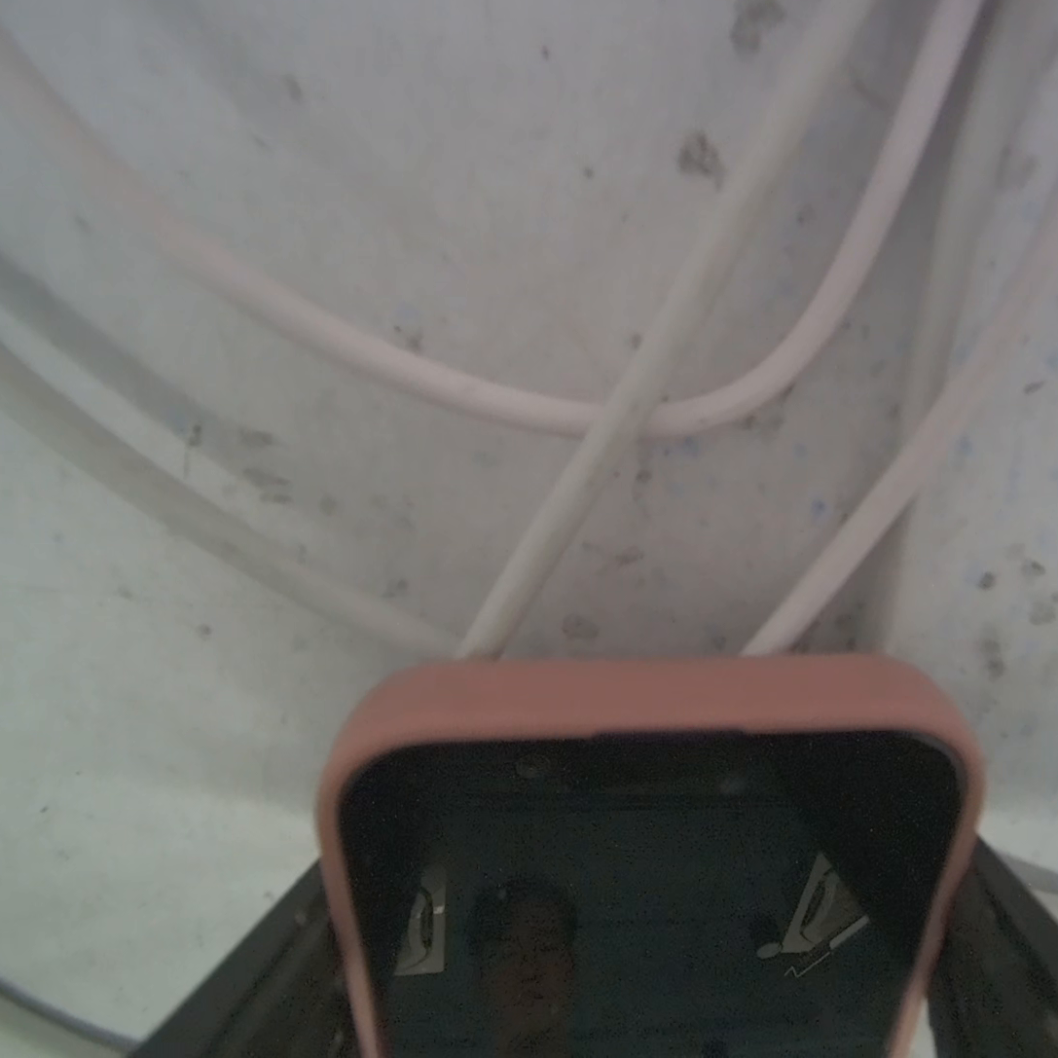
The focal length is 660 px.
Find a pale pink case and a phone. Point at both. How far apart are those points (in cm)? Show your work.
Pale pink case: at (858, 686), depth ≈ 7.2 cm
Phone: at (742, 890), depth ≈ 7.8 cm
Gap across the image ≈ 2.7 cm
Depth gap = 7.8 - 7.2 = 0.6 cm
Total distance = √(gap across the image² + depth gap²) = √(2.7² + 0.6²) = 2.8 cm
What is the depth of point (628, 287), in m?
0.073
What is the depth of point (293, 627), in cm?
8.8
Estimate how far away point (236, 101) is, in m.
0.067
